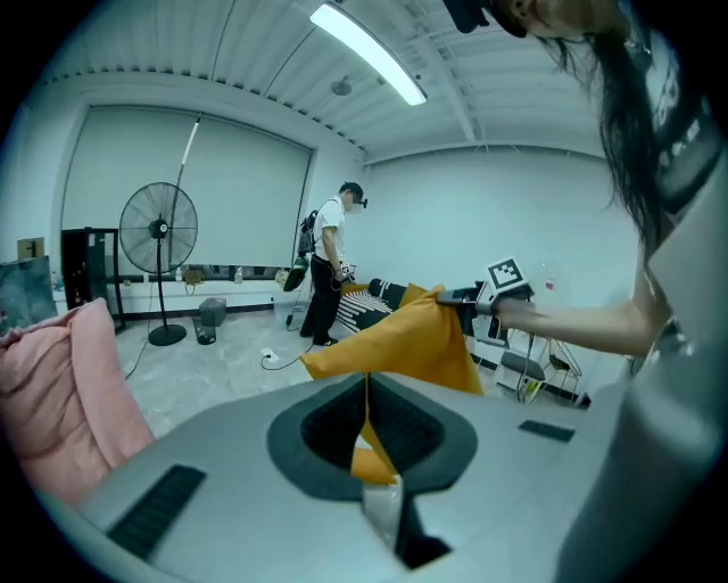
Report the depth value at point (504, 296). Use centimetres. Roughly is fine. 25 centimetres
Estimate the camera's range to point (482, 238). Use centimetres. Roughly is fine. 174 centimetres
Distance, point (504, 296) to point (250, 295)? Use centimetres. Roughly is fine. 254 centimetres
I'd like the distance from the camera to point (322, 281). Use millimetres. 1504 millimetres
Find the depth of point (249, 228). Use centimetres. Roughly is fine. 201 centimetres
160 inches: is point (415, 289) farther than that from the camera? no
